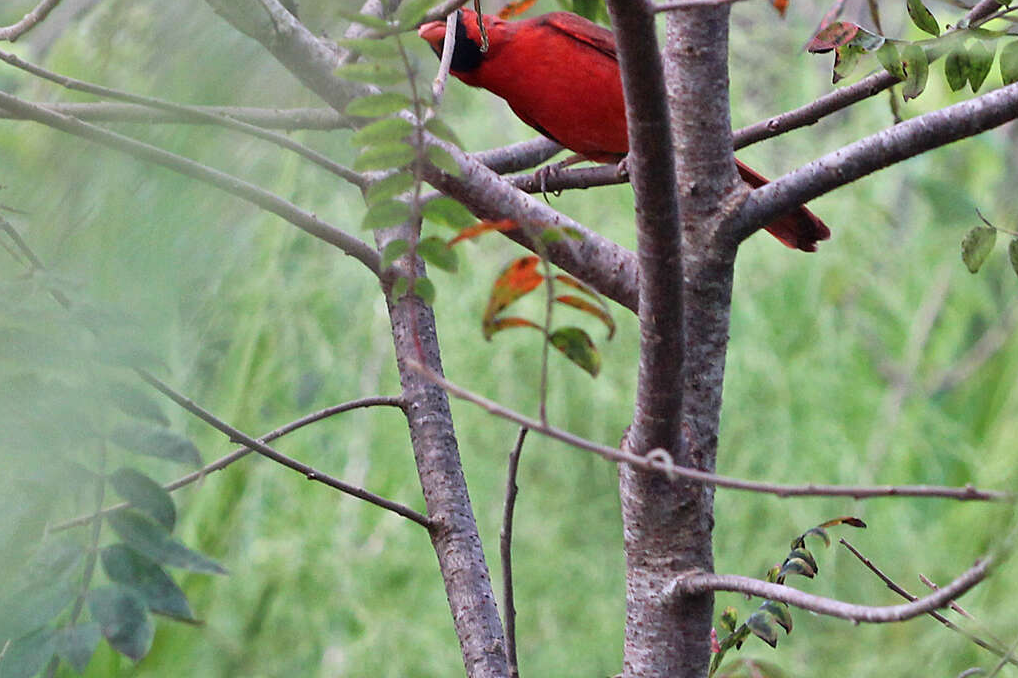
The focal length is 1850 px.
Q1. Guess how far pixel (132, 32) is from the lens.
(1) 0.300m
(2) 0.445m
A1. 2

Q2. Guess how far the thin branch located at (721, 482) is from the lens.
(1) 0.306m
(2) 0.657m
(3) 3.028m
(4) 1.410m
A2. 2

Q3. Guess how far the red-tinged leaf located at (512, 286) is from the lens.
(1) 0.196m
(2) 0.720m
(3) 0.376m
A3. 2

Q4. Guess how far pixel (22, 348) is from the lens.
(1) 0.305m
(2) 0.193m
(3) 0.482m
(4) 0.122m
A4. 3

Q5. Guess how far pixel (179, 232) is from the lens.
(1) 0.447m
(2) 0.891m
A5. 1

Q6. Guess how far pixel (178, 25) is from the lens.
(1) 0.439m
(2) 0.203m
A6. 1

